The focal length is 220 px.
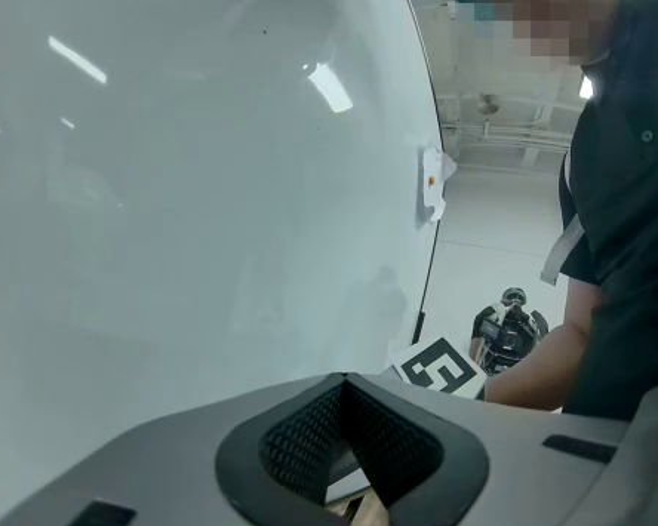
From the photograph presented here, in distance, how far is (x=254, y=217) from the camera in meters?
0.15

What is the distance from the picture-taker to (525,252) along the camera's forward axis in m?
1.66

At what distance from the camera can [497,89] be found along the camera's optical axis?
4.003 feet

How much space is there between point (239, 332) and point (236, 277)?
0.04 meters

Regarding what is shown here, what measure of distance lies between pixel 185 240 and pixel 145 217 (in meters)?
0.03

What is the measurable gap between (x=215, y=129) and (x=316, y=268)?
0.469 ft

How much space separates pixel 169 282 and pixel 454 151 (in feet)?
8.29

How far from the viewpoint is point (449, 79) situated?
129.7 cm

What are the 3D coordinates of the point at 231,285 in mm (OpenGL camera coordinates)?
(-64, -15, -141)

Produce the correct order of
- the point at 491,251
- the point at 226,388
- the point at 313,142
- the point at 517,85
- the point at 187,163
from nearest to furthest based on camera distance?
the point at 187,163 < the point at 226,388 < the point at 313,142 < the point at 517,85 < the point at 491,251

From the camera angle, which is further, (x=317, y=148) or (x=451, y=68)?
(x=451, y=68)

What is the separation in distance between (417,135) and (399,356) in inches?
17.13

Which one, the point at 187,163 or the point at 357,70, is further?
the point at 357,70

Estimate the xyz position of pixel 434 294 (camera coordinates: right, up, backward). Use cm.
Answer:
(96.8, -28.8, -191.3)

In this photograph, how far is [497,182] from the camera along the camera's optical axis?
195.7 cm

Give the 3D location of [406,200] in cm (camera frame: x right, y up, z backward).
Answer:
(14.9, 12.0, -40.5)

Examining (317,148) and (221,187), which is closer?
(221,187)

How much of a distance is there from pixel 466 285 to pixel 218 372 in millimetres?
2136

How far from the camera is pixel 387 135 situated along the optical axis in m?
0.30

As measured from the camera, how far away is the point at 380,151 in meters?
0.29

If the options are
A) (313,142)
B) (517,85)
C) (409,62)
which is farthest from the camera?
(517,85)

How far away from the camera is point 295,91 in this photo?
153 millimetres

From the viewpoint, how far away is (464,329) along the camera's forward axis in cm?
169.5
